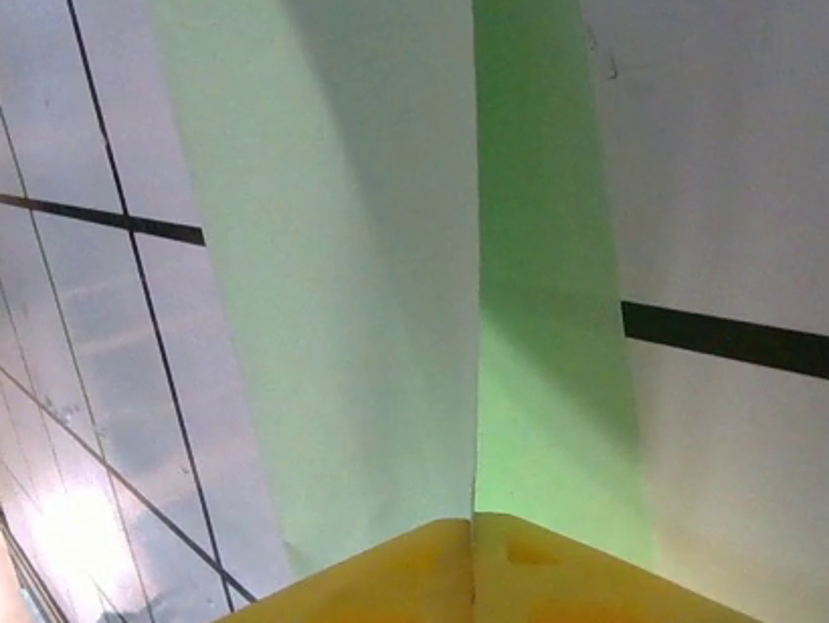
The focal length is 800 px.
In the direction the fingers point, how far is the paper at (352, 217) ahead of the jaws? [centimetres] Roughly 3.8 cm.
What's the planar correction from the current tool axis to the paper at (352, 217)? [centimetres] Shift 1.6 cm left and 2.7 cm up.
